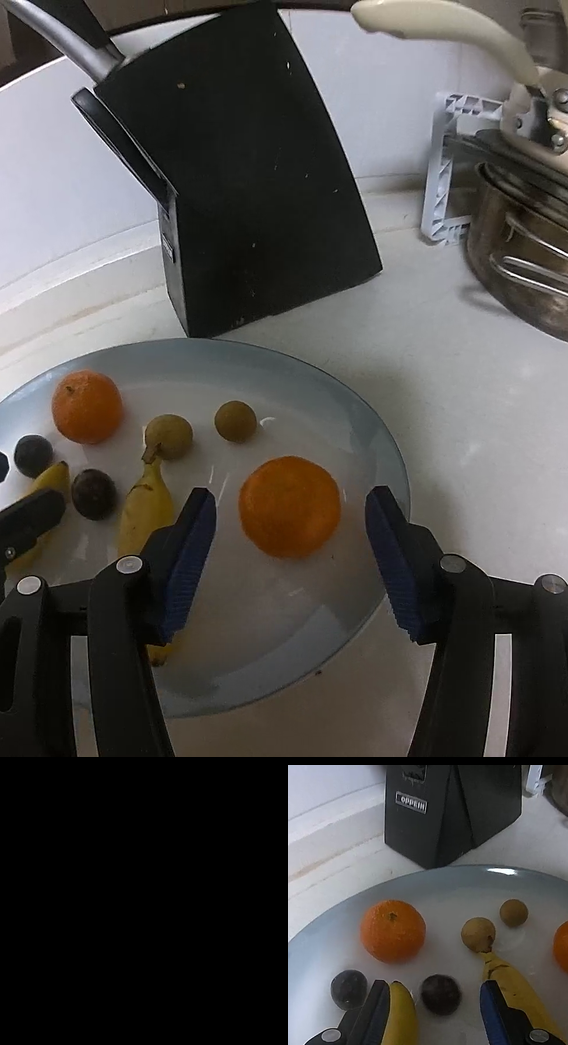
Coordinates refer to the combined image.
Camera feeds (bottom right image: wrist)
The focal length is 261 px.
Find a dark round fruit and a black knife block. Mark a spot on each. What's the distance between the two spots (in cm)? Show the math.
Dark round fruit: at (440, 994), depth ≈ 16.0 cm
Black knife block: at (452, 773), depth ≈ 18.6 cm
Gap across the image ≈ 16.5 cm
Depth gap = 18.6 - 16.0 = 2.6 cm
Straight-line distance = sqrt(gap across the image^2 + depth gap^2) = sqrt(16.5^2 + 2.6^2) = 16.7 cm
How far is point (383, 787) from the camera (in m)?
0.28
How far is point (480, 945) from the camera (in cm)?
18.3
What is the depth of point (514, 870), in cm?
23.2
